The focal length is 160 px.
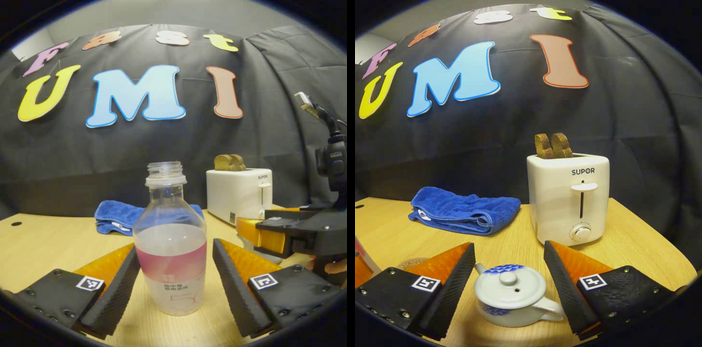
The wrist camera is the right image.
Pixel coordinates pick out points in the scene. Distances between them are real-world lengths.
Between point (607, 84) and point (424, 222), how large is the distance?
713mm

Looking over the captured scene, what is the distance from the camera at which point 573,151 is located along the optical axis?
430 mm

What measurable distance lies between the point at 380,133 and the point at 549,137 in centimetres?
62.3

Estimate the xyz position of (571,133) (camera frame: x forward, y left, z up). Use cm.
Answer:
(42.2, -12.5, 12.9)

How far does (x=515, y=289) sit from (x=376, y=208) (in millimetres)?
593

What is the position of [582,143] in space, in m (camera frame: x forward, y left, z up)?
(0.426, -0.158, 0.099)

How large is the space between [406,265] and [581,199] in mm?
283

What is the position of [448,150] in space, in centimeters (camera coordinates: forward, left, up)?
(40.5, 23.3, 8.0)

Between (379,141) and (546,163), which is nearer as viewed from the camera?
(546,163)

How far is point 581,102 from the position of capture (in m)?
0.409

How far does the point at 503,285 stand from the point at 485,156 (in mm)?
381

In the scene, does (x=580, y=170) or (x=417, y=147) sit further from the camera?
(x=417, y=147)

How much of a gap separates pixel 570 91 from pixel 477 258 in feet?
1.717

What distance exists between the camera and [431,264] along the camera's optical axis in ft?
0.260

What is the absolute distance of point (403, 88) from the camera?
0.350 m

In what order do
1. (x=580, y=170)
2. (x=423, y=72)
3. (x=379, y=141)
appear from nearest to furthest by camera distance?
(x=580, y=170), (x=423, y=72), (x=379, y=141)

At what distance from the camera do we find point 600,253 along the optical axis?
19.3 cm

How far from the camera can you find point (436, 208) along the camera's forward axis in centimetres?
34.4

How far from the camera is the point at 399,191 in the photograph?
1.405 feet

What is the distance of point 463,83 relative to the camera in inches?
14.26

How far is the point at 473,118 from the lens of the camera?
392mm

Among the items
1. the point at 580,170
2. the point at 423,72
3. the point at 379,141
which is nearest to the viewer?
the point at 580,170

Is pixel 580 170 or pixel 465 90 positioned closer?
pixel 580 170
